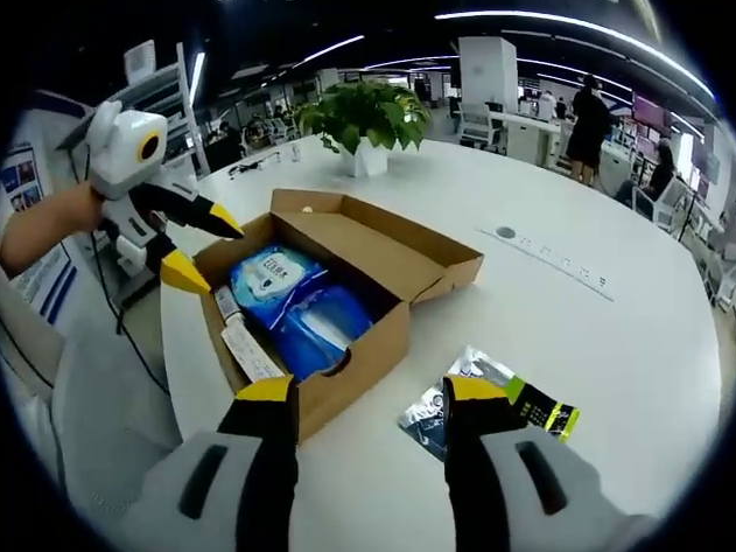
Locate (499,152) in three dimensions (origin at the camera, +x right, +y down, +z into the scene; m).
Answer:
(1.765, -1.649, 2.644)

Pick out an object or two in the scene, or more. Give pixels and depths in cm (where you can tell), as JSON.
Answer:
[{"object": "round cable port", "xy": [505, 232]}, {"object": "potted plant", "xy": [369, 124], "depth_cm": 54.1}, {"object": "green-black-silver packet", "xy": [535, 406], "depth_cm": 18.0}, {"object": "open cardboard shoe box", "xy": [398, 328], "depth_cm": 20.9}]

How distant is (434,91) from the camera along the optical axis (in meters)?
4.65

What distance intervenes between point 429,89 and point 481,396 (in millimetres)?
6717

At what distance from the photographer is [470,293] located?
1.024 ft

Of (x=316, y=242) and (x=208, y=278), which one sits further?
(x=208, y=278)

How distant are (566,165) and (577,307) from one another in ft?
8.85

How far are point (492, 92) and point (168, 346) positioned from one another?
229.82 inches

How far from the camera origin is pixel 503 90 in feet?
10.97

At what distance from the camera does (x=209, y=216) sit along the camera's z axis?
0.677 feet

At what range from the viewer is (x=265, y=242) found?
38.8cm

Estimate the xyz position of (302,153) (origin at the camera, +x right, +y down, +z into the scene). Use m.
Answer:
(-0.339, -0.632, 1.127)

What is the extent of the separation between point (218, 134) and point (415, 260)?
247.63 inches

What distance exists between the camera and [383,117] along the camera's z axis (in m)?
0.53

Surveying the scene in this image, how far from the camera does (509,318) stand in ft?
0.89

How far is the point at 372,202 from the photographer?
550 millimetres

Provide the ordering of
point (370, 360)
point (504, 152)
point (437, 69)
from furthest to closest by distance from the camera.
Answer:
point (437, 69)
point (504, 152)
point (370, 360)
